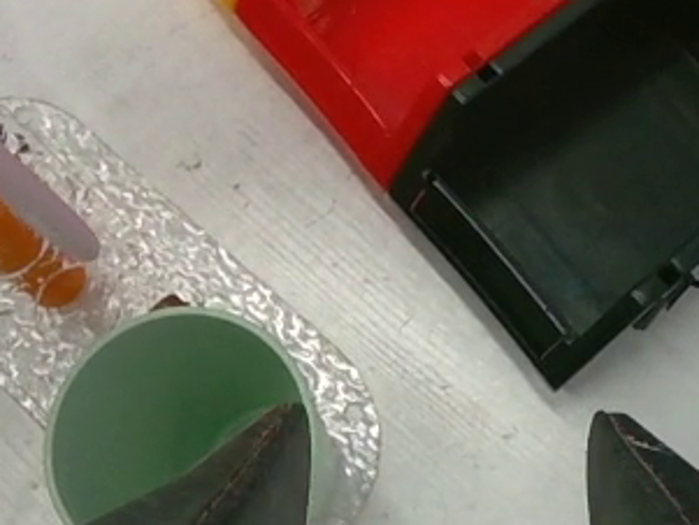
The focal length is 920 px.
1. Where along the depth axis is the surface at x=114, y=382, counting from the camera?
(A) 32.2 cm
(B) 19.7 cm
(A) 32.2 cm
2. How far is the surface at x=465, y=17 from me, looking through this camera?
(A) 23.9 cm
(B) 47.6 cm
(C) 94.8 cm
(B) 47.6 cm
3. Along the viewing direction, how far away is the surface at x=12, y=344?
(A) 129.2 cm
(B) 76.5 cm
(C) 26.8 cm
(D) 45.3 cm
(D) 45.3 cm
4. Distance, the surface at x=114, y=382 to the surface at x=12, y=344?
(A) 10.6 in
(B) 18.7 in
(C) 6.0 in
(C) 6.0 in
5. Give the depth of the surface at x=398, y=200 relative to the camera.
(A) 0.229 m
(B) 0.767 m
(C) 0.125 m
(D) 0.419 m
(D) 0.419 m
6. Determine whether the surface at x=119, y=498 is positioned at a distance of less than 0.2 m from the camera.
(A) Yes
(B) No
(B) No
